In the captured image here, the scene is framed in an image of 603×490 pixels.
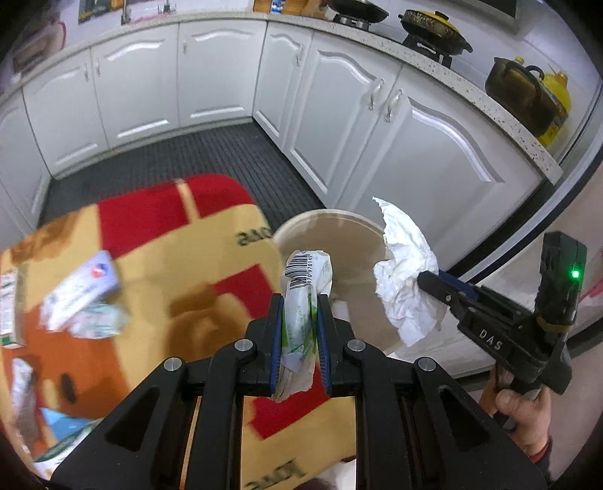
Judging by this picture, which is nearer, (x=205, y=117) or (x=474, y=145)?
(x=474, y=145)

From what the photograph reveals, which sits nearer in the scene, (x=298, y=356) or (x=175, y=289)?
(x=298, y=356)

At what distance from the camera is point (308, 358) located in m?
0.10

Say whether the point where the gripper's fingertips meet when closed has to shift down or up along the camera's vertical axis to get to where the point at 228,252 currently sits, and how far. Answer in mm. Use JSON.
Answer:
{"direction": "up", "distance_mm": 29}

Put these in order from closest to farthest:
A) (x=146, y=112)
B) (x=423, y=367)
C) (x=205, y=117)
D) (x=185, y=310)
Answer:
(x=423, y=367) < (x=185, y=310) < (x=146, y=112) < (x=205, y=117)

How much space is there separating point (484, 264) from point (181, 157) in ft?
4.35

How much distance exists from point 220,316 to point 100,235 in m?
0.20

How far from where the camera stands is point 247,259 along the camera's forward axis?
0.817ft

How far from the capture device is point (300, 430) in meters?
0.16

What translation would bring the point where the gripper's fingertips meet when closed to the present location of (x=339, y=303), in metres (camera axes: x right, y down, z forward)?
(0.104, 0.109, 0.435)

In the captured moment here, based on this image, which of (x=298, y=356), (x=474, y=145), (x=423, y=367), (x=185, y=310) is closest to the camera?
(x=423, y=367)

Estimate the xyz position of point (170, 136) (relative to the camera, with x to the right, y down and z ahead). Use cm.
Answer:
(-76.3, -65.8, 111.9)

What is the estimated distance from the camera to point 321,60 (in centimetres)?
65.5

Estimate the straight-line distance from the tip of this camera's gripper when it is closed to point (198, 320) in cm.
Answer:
12.4

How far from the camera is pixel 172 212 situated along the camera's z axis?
25.9 centimetres

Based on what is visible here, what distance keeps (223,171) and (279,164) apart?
0.29 metres

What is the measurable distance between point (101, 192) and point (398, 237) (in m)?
1.28

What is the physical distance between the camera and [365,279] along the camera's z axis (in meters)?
0.50

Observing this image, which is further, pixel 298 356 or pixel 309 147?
pixel 309 147

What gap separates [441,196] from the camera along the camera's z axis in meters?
0.50

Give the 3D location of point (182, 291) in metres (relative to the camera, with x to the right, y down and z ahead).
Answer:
(-0.117, 0.045, 0.212)

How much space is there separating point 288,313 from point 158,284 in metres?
0.17

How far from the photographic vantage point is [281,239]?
1.194 feet

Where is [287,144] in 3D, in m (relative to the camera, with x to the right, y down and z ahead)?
(-0.053, -0.504, 1.065)

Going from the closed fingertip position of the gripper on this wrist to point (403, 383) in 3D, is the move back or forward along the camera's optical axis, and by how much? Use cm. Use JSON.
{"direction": "back", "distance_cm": 7.1}

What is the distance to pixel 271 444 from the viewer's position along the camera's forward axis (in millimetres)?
150

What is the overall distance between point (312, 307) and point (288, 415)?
0.14 meters
